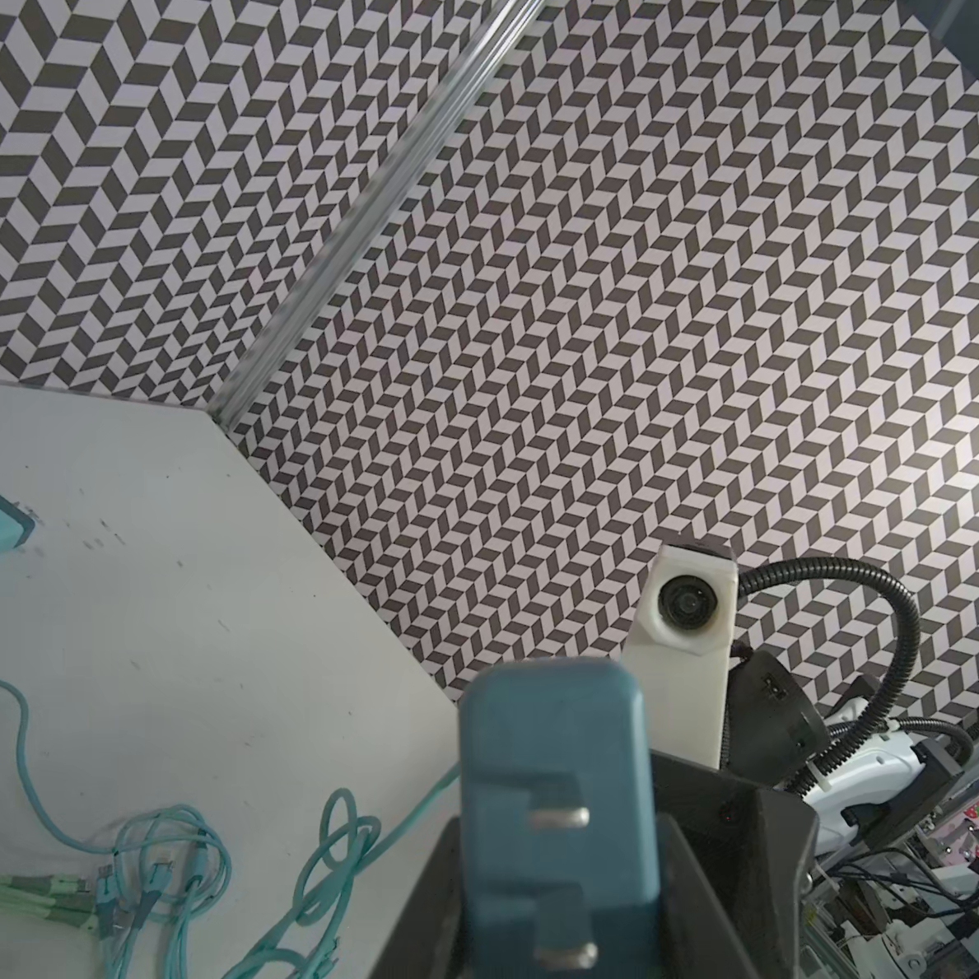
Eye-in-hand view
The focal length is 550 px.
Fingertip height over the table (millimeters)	348
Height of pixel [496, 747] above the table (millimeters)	364
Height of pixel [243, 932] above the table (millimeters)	0
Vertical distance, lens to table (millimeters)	403
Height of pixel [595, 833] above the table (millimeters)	366
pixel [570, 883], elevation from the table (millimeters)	360
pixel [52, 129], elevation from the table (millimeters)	225
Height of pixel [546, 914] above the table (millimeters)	357
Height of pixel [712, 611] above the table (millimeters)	384
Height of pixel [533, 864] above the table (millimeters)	359
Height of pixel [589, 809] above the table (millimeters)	368
